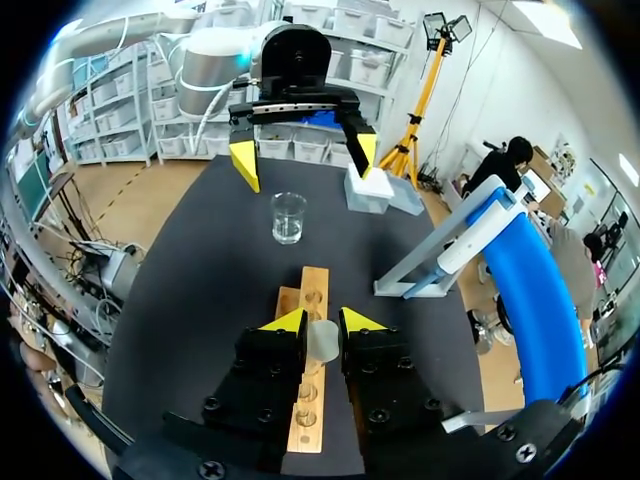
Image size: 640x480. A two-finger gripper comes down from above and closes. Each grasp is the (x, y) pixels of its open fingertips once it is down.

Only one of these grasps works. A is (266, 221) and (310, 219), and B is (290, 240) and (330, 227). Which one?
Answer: A

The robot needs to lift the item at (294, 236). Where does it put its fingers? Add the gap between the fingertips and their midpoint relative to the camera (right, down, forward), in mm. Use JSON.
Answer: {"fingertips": [[266, 214], [309, 217]], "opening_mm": 85, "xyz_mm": [-70, -34, 401]}

